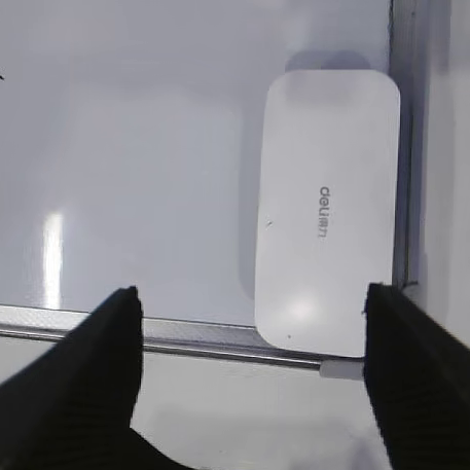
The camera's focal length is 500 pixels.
**Question:** What's the camera depth reading for the eraser located at [327, 215], in millimetres? Return JSON.
**Answer:** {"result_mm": 233}

**Question:** How far laterally do the gripper fingers have to travel to be aligned with the eraser located at [327, 215], in millimetres? Return JSON. Positive means left.
**Answer:** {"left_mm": -38}

